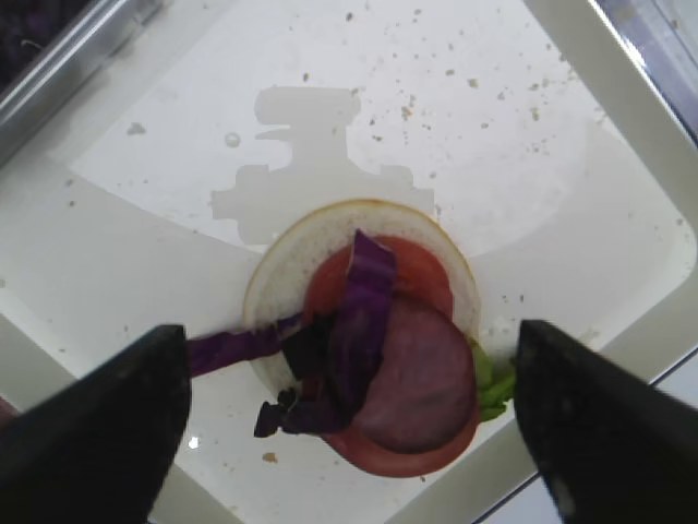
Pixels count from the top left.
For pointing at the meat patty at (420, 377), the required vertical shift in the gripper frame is down.
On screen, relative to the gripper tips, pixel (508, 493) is lower.
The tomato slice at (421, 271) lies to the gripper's right.
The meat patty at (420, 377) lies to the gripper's right.
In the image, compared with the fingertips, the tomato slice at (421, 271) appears higher.
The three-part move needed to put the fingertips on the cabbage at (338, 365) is 0.4 cm left, 3.6 cm down and 5.0 cm forward.
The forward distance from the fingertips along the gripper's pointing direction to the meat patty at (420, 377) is 5.8 cm.
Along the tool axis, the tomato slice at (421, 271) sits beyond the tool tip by 7.8 cm.
